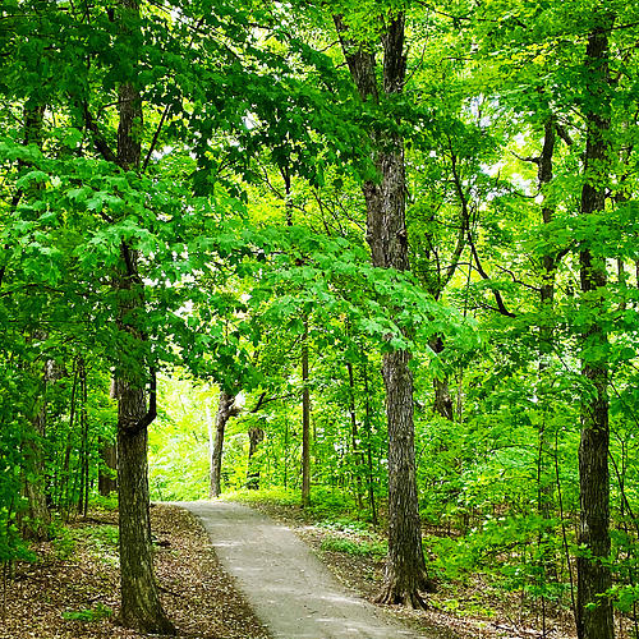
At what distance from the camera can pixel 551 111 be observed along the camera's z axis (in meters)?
7.41

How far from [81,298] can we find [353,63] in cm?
822

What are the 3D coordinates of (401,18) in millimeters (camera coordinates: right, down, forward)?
(1285, -4689, 11435)

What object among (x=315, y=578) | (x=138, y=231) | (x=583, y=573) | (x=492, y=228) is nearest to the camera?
(x=138, y=231)

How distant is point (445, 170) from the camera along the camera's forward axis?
399 inches

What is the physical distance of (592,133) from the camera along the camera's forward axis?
8.35 metres

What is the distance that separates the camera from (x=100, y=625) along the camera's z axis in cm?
852

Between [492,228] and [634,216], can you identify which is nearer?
[634,216]

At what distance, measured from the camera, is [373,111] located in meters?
6.28

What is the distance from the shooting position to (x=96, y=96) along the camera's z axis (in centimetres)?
709

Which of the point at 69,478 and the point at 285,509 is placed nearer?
the point at 69,478

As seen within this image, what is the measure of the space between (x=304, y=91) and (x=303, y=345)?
12.2 metres

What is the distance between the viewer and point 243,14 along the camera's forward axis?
220 inches

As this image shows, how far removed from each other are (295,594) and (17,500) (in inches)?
255

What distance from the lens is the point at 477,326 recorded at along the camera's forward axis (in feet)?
22.4

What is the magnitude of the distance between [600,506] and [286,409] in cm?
1650

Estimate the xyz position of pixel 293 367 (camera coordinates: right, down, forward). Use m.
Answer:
(-0.77, 1.41, 21.27)

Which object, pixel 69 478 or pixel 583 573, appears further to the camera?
pixel 69 478

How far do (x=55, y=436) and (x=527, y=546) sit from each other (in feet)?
20.8

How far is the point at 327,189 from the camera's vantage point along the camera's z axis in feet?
55.0

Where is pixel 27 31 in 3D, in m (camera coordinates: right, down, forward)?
(-1.95, -1.92, 4.88)

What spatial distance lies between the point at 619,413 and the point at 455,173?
14.6 feet

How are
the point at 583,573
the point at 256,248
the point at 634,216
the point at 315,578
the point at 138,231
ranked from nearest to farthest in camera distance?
the point at 138,231, the point at 256,248, the point at 634,216, the point at 583,573, the point at 315,578
